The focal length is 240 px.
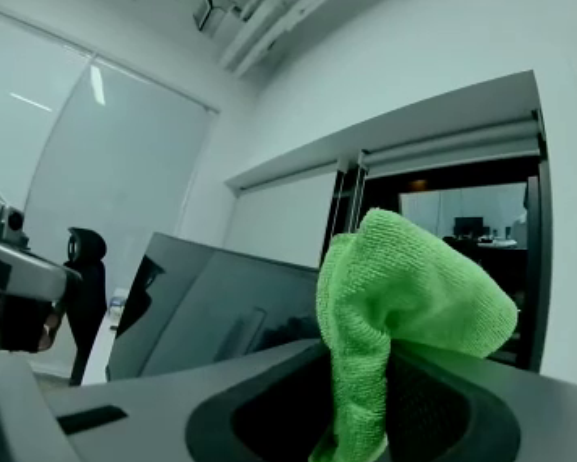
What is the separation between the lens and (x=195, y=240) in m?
2.05

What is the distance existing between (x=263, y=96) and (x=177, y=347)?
233.1cm

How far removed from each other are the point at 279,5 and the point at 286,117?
35.27 inches

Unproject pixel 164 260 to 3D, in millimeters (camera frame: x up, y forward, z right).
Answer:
(-50, 431, -218)

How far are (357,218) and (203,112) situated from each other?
5.863ft

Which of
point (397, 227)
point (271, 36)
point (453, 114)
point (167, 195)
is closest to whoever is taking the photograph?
point (397, 227)

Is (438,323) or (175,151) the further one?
(175,151)

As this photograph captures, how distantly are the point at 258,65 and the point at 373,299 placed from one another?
2.83 metres

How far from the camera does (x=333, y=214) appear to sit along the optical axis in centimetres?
111.4

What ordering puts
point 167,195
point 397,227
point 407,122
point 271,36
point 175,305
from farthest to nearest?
point 167,195
point 271,36
point 407,122
point 175,305
point 397,227

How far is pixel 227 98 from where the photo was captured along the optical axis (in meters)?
2.17

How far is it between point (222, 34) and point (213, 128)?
0.93m

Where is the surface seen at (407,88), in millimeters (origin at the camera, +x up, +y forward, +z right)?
(485, 675, 373)

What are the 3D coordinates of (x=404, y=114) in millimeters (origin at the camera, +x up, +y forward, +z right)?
(395, 698, 367)

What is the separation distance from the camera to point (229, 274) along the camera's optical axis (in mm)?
236

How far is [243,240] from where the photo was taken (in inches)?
72.38

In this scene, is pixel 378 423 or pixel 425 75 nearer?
pixel 378 423

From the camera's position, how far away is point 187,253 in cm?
35.1

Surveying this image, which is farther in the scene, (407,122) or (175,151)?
(175,151)

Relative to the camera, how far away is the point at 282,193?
1.53 metres

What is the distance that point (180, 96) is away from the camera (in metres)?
1.96

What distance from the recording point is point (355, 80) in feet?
3.14

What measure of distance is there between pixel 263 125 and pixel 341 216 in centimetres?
108.5
